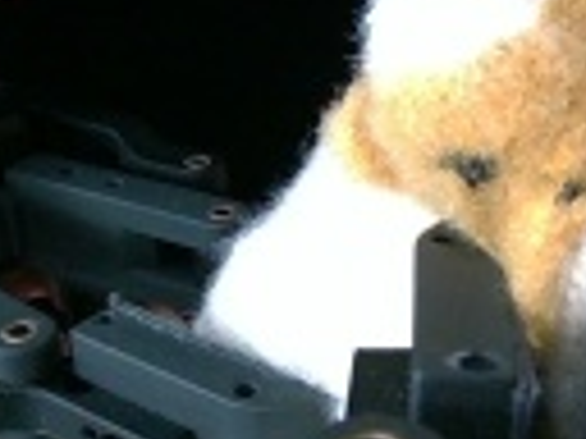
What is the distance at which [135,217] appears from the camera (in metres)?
0.188

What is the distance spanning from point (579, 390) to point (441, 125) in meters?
0.029

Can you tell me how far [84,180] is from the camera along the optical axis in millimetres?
195

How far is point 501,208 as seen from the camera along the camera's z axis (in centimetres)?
9.9

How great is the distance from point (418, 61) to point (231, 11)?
0.832 meters

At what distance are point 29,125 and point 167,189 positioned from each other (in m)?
0.036

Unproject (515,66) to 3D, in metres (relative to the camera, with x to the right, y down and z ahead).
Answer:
(0.021, -0.014, 0.090)

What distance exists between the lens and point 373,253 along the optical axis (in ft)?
0.415

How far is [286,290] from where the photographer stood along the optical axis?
0.149m

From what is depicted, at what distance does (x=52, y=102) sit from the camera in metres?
0.216

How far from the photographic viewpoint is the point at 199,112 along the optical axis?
3.119 feet

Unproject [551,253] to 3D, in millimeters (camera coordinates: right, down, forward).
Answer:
(25, 3, 94)

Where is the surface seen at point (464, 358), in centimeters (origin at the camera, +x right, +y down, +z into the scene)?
(1.4, 1.1, 7.8)

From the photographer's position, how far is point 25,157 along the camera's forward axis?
8.14 inches

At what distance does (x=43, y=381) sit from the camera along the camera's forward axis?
14.7 centimetres
